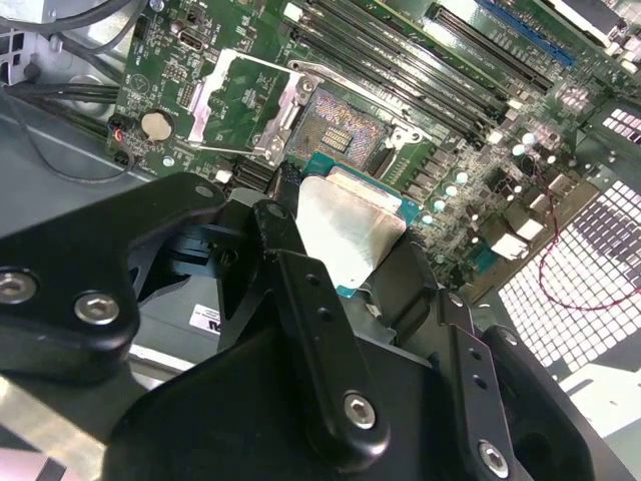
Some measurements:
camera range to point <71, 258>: 0.066 meters.
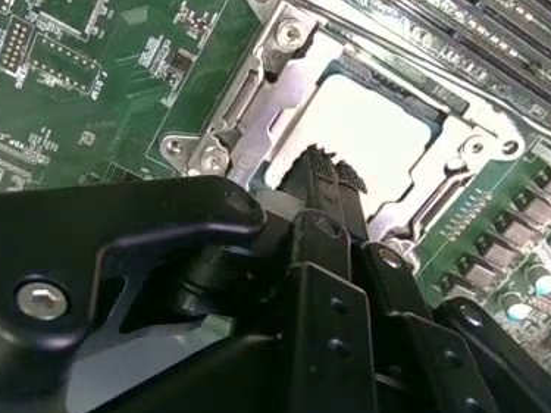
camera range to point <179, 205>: 0.101 meters.
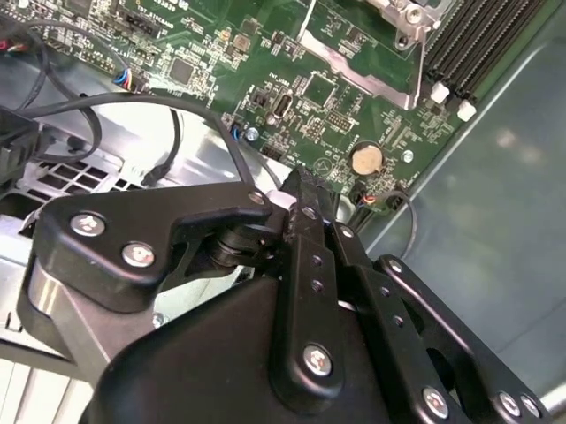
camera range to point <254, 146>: 0.221 meters.
